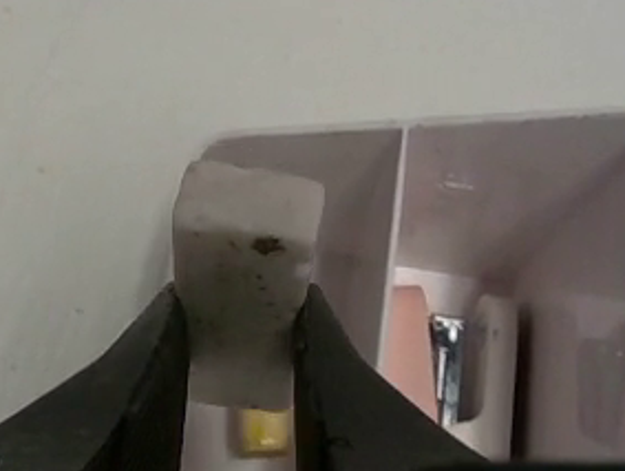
Estimate how far from the lens the point at (374, 332) is. [inches] No need to be exact. Number only.
Answer: 7
What's the distance to the point at (493, 158) from the camera position? [inches] No need to be exact. Number only.
Answer: 8
What depth does the camera see the point at (122, 270) at? [inches] No need to be exact. Number only.
Answer: 11
Distance between the point at (621, 63) and the point at (374, 332) please
[inches] No need to be exact. Number only.
Answer: 7
How far is the point at (378, 359) from where the picture was taken? [inches] No need to be exact. Number only.
Answer: 7
How much distance separates the camera from the point at (621, 63)? [inches] No need to be exact. Number only.
Answer: 12
Quick check: how far is the point at (493, 158) from the point at (204, 244)? [inches] No need to be exact. Number only.
Answer: 4
